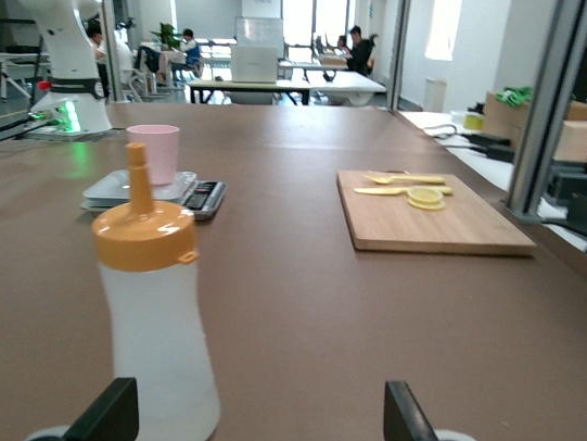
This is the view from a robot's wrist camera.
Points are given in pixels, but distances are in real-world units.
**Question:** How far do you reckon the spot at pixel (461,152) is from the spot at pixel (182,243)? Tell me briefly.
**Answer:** Best guess: 106.7 centimetres.

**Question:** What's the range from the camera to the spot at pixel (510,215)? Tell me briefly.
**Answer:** Close to 68.4 centimetres.

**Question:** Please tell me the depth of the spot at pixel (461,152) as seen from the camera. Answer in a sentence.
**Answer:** It's about 113.8 centimetres away.

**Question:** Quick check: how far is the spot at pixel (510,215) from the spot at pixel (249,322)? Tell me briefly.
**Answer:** Approximately 49.7 centimetres.

